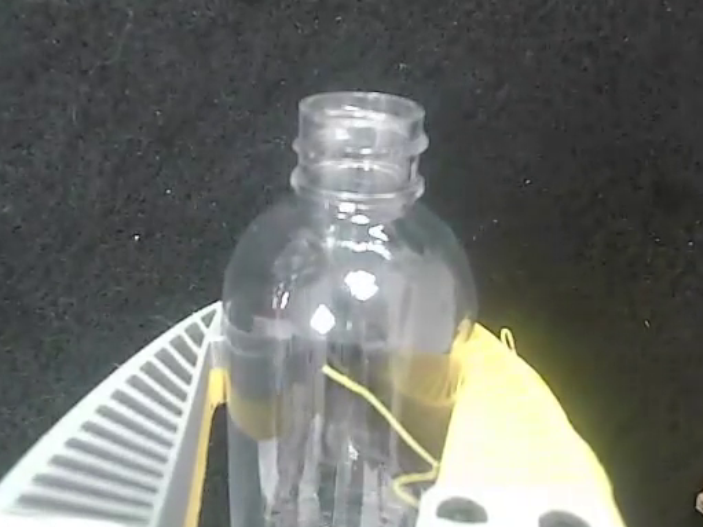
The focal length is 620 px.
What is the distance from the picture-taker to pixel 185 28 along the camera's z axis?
0.139 metres

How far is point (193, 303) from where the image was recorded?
0.148 m

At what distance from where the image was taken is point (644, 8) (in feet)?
0.509

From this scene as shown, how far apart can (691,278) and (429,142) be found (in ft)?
0.254

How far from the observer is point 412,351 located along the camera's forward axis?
10.4cm

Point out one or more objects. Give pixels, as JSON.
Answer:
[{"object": "uncapped bottle", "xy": [350, 244]}]

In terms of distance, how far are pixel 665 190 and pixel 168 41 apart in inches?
5.00

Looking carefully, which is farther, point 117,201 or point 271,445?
point 117,201

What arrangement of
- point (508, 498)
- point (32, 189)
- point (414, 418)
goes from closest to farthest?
1. point (508, 498)
2. point (414, 418)
3. point (32, 189)

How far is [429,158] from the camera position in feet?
0.498

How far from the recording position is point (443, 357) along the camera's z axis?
4.18 inches

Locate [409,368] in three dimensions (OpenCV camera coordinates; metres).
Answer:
(0.009, 0.017, 0.104)

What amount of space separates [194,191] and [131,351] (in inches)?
1.62

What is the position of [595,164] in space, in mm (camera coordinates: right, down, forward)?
(60, -25, 159)

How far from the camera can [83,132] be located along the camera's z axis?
0.139 metres

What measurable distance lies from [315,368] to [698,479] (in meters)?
0.128

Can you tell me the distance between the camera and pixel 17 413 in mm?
146

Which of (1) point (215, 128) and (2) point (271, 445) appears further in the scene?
(1) point (215, 128)
